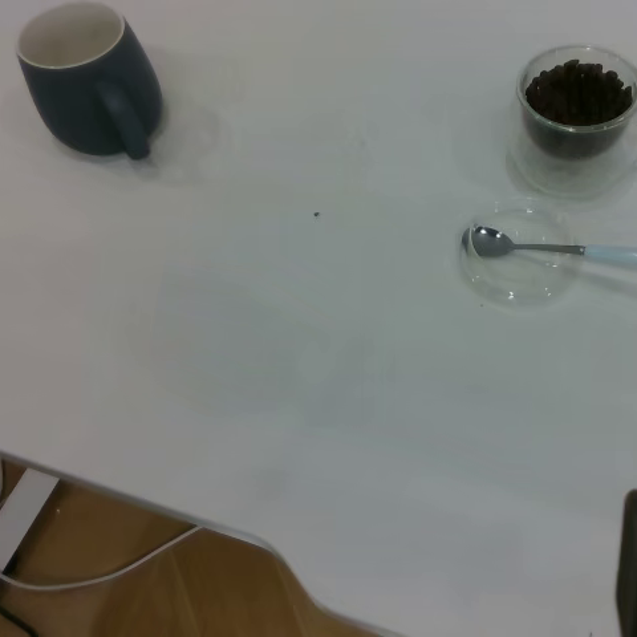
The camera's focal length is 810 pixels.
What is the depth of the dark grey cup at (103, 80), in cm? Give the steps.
True size ≈ 8.8 cm
Edges: (38, 109), (149, 61)
Apparent size = √((149 − 38)² + (109 − 61)²) = 121 px
Distance from the camera = focal length × true size ÷ apparent size = 810 × 8.8 ÷ 121 = 58.9 cm
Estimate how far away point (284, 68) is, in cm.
68.4
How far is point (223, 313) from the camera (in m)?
0.56
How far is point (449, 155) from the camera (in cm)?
62.5
